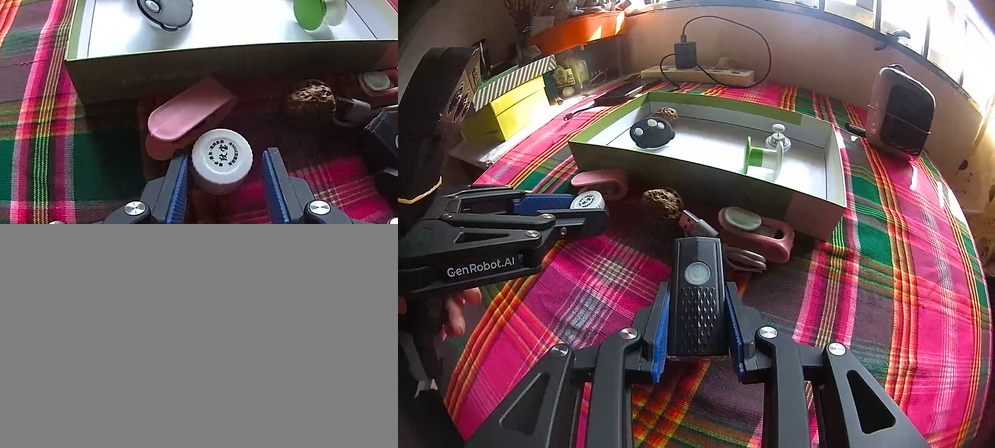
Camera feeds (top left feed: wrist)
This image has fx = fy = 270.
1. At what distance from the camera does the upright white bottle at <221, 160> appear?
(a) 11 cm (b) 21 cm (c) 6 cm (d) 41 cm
a
